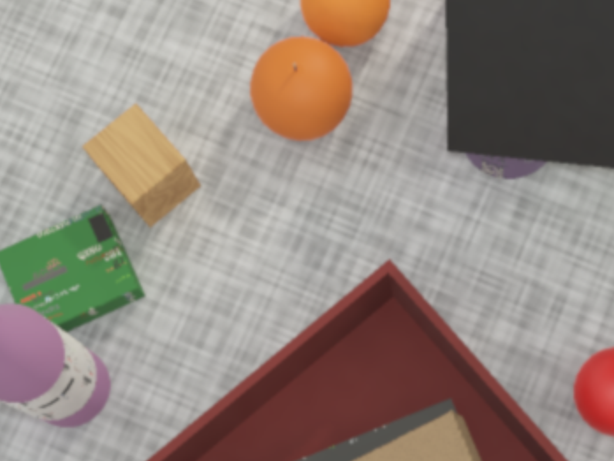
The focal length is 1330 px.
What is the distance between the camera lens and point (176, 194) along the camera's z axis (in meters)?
0.99

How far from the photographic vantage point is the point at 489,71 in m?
0.73

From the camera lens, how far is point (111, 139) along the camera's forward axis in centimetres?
96.2

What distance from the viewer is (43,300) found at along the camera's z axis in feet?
3.18

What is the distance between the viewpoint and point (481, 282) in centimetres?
96.6
